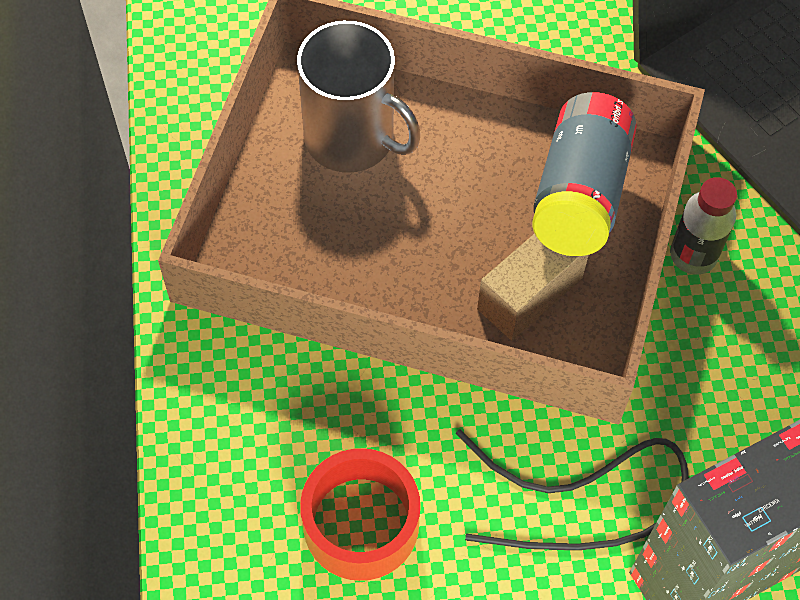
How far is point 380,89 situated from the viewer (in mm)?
1203

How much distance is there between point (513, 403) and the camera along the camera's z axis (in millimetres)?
1199

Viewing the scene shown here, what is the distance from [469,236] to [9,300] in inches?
15.74

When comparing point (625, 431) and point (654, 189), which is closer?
point (625, 431)

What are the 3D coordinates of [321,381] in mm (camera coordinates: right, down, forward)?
(-67, 69, 1206)

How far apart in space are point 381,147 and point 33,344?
0.353 meters

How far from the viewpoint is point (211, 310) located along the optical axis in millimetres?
1229

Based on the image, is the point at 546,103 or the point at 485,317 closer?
the point at 485,317

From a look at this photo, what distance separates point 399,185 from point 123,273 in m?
0.672

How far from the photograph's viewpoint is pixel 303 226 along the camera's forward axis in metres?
1.271

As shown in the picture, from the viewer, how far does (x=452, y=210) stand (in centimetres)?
128.0

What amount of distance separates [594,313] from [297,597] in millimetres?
353

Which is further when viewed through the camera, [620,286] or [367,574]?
[620,286]

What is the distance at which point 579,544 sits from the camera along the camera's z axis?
113.9 cm

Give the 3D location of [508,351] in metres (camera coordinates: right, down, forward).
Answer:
(0.087, 0.041, 1.138)

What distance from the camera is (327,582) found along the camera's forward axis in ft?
3.700

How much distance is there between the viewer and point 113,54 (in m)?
2.448

